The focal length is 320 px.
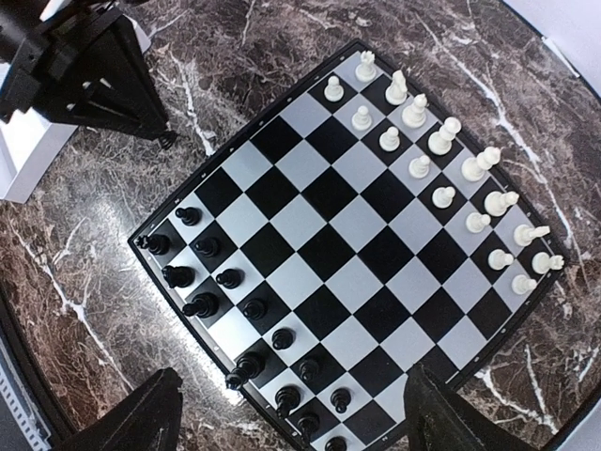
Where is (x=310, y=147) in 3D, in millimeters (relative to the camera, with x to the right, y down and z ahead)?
(15, -63, 251)

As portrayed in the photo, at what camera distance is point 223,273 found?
22.5 cm

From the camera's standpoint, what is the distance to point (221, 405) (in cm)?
24.9

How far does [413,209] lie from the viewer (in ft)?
0.766

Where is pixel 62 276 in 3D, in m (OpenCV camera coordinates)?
(-0.251, 0.055, 0.288)

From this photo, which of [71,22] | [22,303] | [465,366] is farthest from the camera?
[22,303]

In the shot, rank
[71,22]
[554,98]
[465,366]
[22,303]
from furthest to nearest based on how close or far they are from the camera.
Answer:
[22,303], [554,98], [465,366], [71,22]

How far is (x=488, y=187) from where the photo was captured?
0.742 ft

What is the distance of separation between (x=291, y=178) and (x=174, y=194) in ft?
0.335

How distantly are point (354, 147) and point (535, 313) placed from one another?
0.716 feet

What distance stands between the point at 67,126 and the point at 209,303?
0.882 feet

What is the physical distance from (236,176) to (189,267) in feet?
0.273

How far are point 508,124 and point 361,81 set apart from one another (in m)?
0.148

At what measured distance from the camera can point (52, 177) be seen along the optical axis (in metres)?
0.309

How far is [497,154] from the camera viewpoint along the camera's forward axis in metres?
0.188

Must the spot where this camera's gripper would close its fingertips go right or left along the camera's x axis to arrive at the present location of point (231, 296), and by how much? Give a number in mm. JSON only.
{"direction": "left", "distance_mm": 47}

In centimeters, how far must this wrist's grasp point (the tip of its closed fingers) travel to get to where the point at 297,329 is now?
14.2

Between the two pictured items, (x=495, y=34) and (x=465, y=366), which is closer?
(x=465, y=366)

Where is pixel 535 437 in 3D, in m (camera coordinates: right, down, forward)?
(0.236, 0.204, 0.202)

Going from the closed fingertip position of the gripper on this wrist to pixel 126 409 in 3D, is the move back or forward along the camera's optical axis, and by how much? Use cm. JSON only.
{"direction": "back", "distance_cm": 2.8}

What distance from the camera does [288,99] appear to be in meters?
0.260

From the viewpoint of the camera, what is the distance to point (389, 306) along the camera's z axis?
0.227 meters

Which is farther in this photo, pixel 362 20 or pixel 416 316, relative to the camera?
pixel 362 20

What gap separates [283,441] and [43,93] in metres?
0.192

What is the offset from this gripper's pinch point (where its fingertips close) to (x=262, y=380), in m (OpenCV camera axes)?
(-0.023, 0.068, 0.138)

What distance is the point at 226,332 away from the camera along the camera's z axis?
24.0cm
